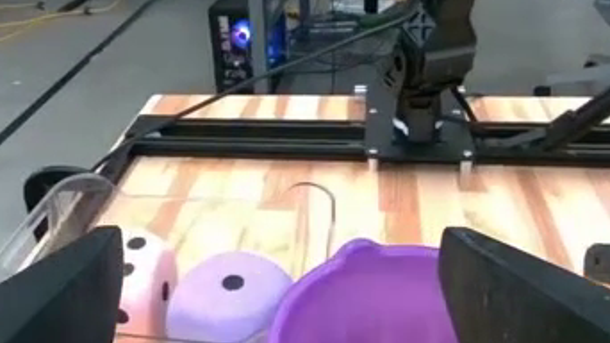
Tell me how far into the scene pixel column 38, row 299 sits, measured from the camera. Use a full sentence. Relative to the camera, pixel column 38, row 299 sits at a depth of 2.8 inches.
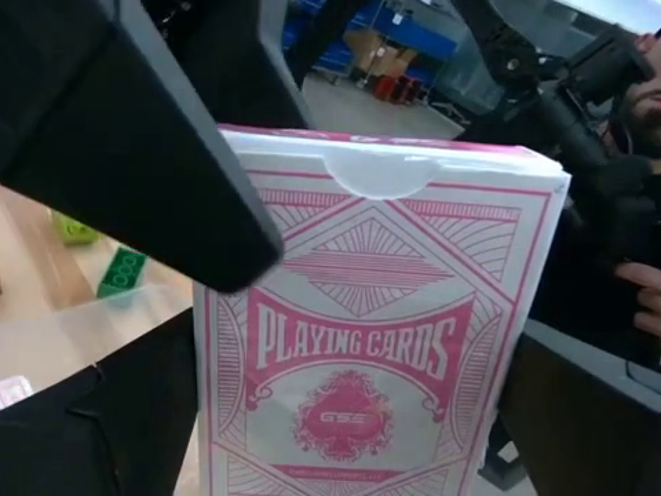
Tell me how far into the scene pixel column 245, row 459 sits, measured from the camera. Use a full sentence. Relative to the camera, pixel column 245, row 459 sits at a depth of 3.9 inches.
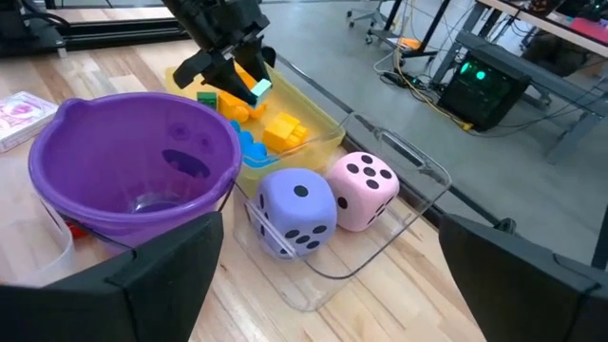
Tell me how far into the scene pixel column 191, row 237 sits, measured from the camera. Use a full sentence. Relative to the camera, pixel column 191, row 237 sits at a depth of 3.3 inches.
